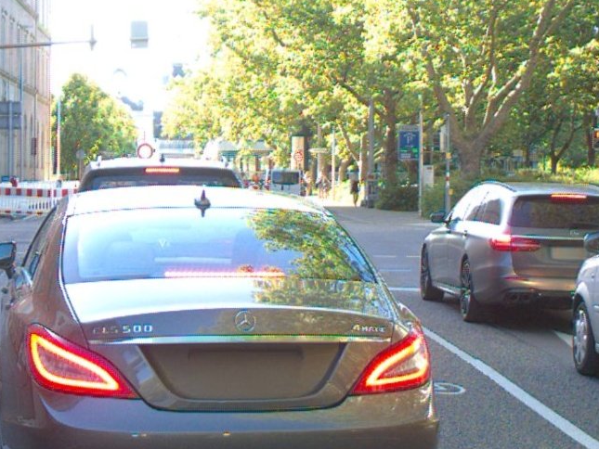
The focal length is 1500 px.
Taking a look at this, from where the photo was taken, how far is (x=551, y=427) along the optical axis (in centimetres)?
939

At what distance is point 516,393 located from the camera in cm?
1079

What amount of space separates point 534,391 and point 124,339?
5.81 meters

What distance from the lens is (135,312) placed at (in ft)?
18.6

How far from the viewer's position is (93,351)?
5.63 meters

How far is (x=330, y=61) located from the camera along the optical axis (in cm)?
7015

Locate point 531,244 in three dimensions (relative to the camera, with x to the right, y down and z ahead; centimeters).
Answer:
(237, 19, 1554)

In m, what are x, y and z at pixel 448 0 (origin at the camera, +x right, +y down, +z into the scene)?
(5.37, -7.76, 54.46)

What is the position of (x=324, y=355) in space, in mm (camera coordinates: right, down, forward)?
(93, 471, 5701)

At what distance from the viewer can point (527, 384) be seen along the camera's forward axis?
1140 centimetres

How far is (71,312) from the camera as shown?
5.78 meters

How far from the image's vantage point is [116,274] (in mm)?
6055

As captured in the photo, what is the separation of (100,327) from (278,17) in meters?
65.9

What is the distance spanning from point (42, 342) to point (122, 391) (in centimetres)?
42

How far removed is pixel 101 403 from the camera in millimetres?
5639

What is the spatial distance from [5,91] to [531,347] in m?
59.4
